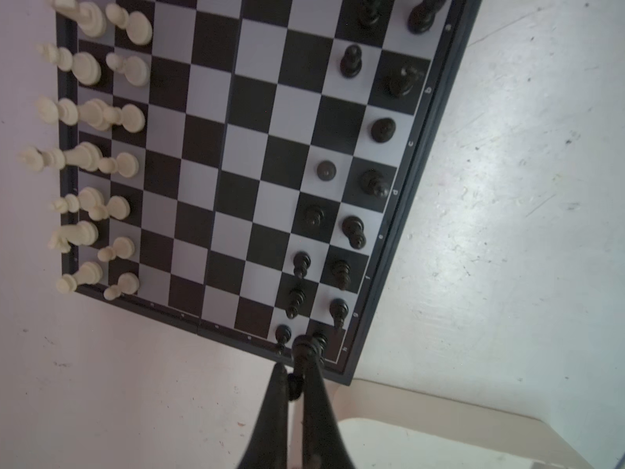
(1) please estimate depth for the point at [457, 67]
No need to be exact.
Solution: Around 0.15 meters.
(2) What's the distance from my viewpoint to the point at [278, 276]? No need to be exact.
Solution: Around 0.19 meters.
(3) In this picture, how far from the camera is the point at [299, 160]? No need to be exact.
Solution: Around 0.17 meters.
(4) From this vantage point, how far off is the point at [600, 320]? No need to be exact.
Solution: Around 0.20 meters.
